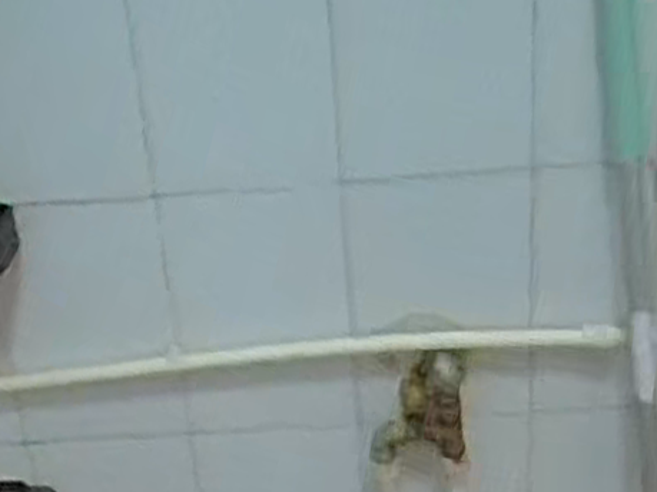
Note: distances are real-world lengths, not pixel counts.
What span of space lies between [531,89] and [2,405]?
2.193ft

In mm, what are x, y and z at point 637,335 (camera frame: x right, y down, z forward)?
(335, 97, 1152)

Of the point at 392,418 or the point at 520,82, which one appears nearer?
the point at 520,82

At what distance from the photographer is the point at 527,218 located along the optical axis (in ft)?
4.061

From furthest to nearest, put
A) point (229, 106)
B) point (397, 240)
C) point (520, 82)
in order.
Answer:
1. point (397, 240)
2. point (229, 106)
3. point (520, 82)

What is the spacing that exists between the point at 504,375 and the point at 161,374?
0.378 metres

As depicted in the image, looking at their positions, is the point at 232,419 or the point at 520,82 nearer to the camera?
the point at 520,82

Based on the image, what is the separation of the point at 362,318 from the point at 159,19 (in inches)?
19.00

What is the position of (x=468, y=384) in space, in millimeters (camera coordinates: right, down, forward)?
(154, 152, 1159)

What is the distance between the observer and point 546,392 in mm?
1164

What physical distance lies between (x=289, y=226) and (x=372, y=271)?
12.7 centimetres

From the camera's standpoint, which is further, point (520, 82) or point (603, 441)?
point (603, 441)

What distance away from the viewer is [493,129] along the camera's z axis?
105.2 centimetres

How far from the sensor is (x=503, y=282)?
133.6cm

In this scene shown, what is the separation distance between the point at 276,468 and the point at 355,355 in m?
0.190

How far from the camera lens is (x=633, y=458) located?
122.6cm

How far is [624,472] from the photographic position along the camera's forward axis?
1.234 metres

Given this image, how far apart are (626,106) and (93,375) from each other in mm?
664

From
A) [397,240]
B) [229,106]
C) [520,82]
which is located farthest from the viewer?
[397,240]

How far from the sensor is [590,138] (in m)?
1.202

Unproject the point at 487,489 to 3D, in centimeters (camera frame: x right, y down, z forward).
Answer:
(18.4, 28.2, 121.3)

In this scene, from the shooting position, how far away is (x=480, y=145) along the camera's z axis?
106.9 centimetres

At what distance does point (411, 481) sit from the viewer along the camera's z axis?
46.69 inches
